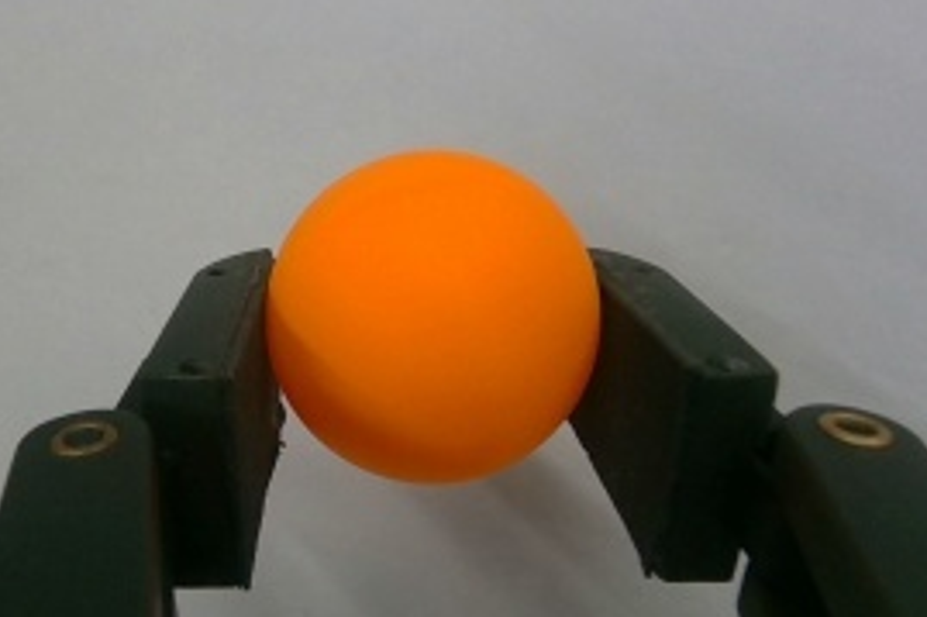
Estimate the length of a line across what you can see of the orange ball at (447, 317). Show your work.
Physical size ≈ 3.9 cm
Edge pixels: (270, 317), (597, 317)
Size in pixels = 597 − 270 = 327 px
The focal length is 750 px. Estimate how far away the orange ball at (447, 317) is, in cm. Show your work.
Depth = focal length × physical size ÷ size in pixels = 750 × 3.9 ÷ 327 = 8.9 cm
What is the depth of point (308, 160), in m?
0.169
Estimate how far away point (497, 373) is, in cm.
8.3
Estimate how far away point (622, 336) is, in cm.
8.9
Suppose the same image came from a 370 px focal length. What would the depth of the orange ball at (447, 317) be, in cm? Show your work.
Depth = focal length × physical size ÷ size in pixels = 370 × 3.9 ÷ 327 = 4.4 cm
